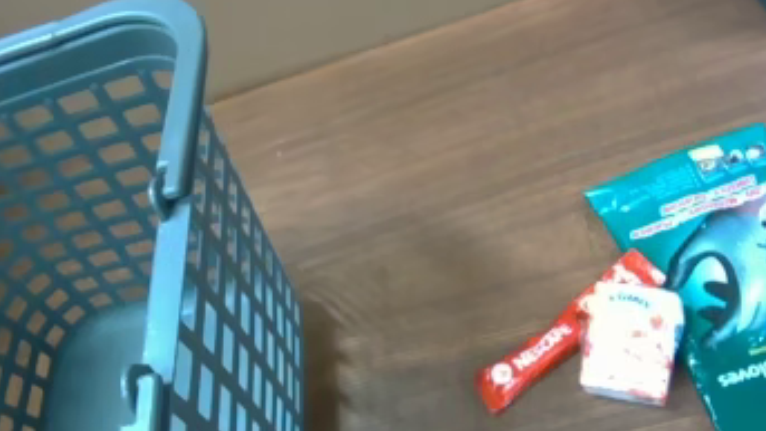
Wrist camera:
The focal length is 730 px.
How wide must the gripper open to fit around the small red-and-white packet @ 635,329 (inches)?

2.2 inches wide.

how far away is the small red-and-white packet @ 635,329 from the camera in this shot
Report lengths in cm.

Close to 47.6 centimetres.

